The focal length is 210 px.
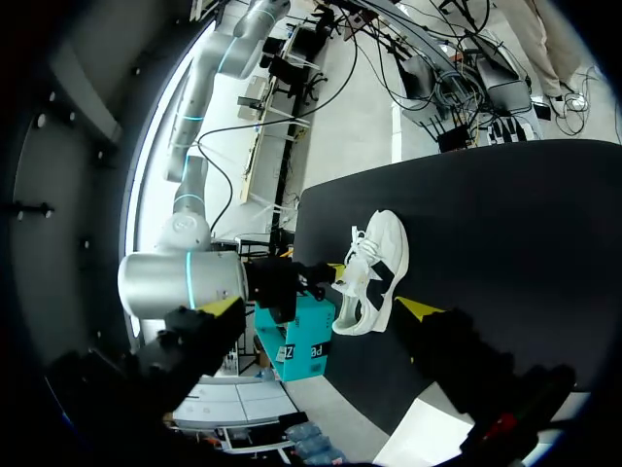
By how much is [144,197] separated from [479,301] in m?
3.692

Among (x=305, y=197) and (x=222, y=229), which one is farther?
(x=222, y=229)

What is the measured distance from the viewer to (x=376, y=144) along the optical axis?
5.311 ft

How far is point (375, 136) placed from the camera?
163.2cm

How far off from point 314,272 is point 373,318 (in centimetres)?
17.9

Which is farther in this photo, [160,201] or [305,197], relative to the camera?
[160,201]

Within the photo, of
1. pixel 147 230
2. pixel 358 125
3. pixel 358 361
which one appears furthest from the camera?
pixel 147 230

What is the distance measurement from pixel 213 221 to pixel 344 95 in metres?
2.632

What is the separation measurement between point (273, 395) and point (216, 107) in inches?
194.76

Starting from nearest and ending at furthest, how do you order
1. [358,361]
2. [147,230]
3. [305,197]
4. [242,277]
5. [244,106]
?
[242,277], [358,361], [305,197], [147,230], [244,106]

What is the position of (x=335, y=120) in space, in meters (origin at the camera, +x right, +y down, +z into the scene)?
(0.245, -1.339, 2.269)

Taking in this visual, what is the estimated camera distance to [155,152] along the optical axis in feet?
7.730

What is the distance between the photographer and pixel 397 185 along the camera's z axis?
1.498 ft

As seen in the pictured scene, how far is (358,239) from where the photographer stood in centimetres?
42.1

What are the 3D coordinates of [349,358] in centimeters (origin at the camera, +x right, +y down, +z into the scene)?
(9.8, 38.0, 50.8)

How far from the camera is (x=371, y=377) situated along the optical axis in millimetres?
419

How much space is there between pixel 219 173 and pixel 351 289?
3.210 meters

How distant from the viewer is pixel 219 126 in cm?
289.8

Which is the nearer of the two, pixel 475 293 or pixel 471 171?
pixel 475 293

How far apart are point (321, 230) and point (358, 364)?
47.2 cm

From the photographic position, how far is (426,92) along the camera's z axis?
2.615 ft

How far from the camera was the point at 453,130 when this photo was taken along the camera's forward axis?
837 millimetres

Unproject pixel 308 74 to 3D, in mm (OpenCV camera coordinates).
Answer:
(-143, -3004, 3161)
